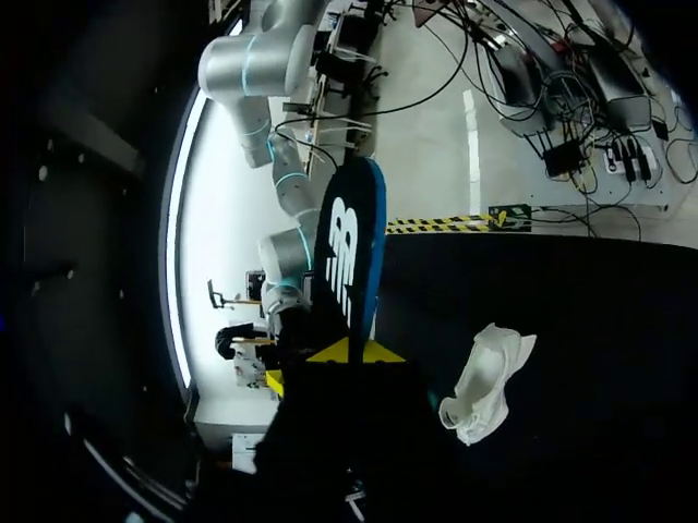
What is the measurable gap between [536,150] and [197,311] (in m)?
3.85

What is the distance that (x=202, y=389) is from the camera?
2661mm

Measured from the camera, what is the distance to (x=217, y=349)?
6.828ft

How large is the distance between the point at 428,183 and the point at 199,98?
3.21 metres

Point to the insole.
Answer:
(346,255)

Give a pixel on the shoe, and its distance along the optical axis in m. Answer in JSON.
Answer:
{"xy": [485, 380], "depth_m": 0.286}

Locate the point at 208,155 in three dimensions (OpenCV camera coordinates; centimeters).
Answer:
(-208.3, -139.5, 252.2)

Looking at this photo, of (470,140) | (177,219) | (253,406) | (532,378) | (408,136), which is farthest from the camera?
(253,406)

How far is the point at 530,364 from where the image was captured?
279 millimetres

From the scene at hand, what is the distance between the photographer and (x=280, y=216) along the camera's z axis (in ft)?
9.79

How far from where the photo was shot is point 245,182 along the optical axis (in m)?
2.77

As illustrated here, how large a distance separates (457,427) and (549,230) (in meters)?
0.95

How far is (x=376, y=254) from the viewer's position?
0.11m

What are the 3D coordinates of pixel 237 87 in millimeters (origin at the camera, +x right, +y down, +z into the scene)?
(-186, -259, 250)

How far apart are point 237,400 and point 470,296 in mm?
4041

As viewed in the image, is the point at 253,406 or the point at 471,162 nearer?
the point at 471,162

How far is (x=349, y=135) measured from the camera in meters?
3.26

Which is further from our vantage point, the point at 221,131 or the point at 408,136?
the point at 221,131

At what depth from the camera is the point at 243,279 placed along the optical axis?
112.51 inches
